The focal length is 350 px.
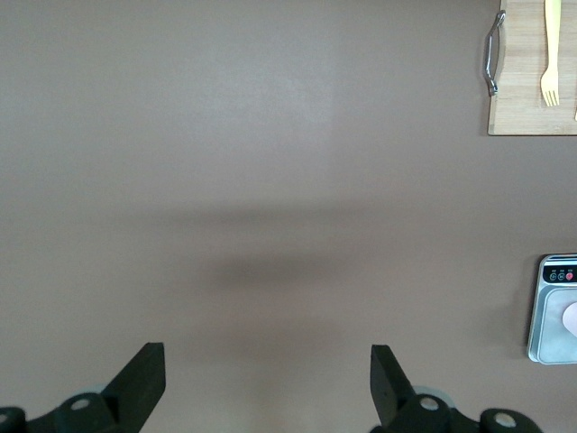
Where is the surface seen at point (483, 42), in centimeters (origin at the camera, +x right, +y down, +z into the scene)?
(29.2, -26.9, 52.5)

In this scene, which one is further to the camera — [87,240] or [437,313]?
[437,313]

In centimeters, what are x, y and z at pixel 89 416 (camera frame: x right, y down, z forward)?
(-5.8, 5.6, 9.9)

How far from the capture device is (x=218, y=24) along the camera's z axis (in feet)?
1.629

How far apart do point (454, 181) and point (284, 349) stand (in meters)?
0.404

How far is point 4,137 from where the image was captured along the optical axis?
0.509m

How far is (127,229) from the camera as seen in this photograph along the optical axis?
54.9 centimetres

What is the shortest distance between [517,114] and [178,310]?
633mm

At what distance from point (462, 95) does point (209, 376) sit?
2.059 feet

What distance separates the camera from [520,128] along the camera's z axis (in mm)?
550

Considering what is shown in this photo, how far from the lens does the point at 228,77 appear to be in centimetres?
51.2

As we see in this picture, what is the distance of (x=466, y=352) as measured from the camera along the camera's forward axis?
0.636 meters

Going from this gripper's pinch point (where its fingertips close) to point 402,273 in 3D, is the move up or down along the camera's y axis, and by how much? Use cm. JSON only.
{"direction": "down", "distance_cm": 2.9}

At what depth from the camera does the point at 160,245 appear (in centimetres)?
55.8

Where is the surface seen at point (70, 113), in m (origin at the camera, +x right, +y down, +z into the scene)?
(-0.323, -0.157, 0.508)

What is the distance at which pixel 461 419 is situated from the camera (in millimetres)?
103

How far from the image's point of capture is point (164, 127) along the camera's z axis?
52.1cm

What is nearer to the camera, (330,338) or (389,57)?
(389,57)

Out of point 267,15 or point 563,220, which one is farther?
point 563,220

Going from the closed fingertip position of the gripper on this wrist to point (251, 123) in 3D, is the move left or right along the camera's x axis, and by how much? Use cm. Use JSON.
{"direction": "left", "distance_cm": 5.0}

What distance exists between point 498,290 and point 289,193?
40.8 centimetres

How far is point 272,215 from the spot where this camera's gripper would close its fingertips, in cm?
40.2

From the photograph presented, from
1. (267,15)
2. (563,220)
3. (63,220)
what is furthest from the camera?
(563,220)

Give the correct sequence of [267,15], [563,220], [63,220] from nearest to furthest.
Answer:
[267,15] → [63,220] → [563,220]

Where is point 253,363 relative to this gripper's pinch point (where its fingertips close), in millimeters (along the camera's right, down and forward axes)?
(-56, 189, 449)

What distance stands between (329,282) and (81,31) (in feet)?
1.728

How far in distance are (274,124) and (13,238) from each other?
44.3cm
